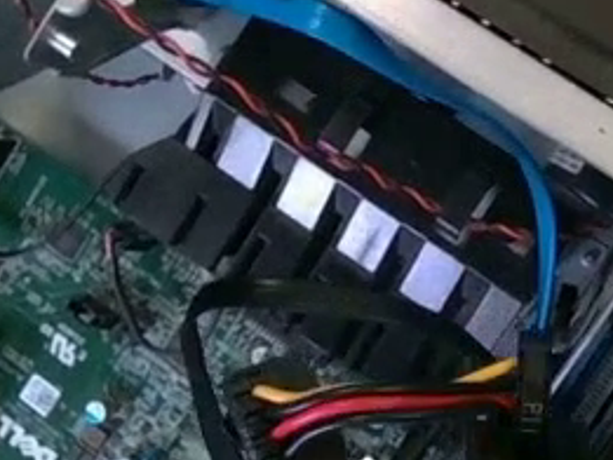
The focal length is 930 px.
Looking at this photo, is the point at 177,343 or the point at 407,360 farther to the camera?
the point at 177,343

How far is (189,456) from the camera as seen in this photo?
35.2 cm

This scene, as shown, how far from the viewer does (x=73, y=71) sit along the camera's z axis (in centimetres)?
21.8

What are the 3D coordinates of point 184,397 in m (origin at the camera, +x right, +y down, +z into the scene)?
(-0.043, 0.061, 0.352)

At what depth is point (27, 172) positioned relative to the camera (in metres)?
0.37

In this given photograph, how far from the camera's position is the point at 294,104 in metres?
0.25

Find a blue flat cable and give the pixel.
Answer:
[409, 73]

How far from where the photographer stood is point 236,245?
0.27 m

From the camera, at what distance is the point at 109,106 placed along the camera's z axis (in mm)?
372

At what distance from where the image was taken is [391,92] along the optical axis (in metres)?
0.24

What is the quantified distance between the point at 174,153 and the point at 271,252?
1.54 inches

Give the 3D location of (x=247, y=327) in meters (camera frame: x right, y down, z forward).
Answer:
(-0.020, 0.035, 0.345)

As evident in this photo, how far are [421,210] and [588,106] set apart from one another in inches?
3.03

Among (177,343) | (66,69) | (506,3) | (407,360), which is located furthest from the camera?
(177,343)

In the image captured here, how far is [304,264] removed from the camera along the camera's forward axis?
0.26 m

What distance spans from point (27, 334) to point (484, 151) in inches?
8.28

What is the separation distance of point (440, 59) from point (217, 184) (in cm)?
10.7
